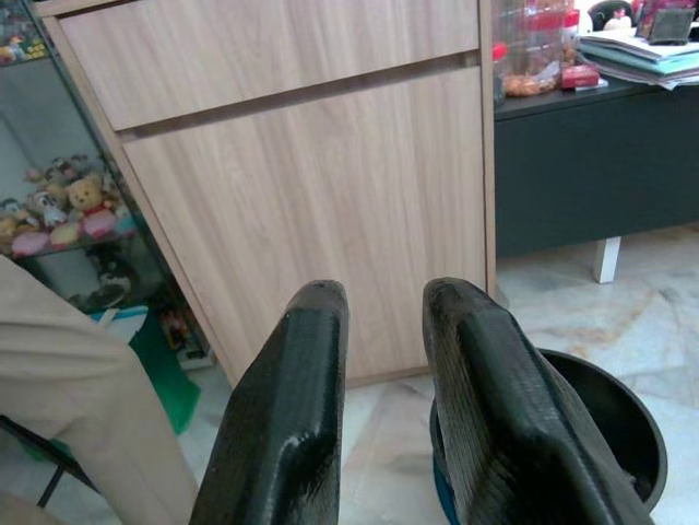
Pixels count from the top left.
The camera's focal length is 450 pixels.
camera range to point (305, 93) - 65 cm
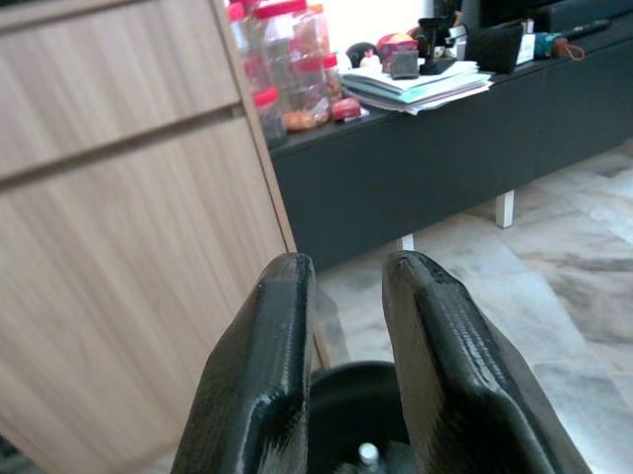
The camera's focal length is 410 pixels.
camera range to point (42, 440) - 75 cm
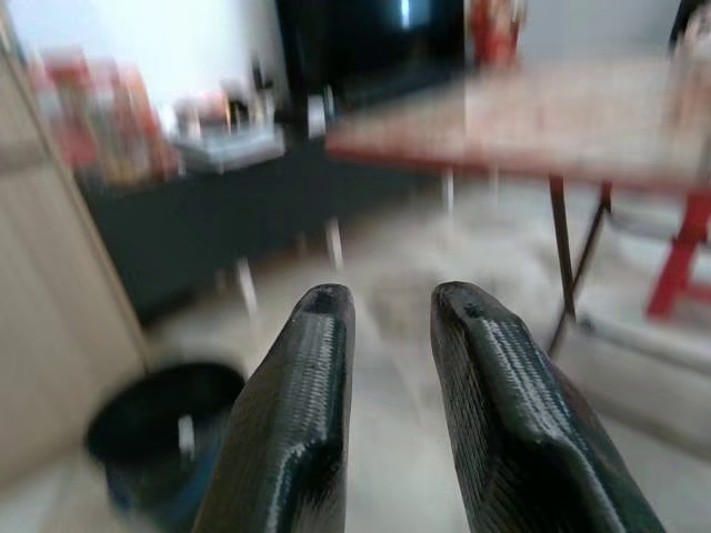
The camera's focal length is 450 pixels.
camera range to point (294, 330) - 7 cm
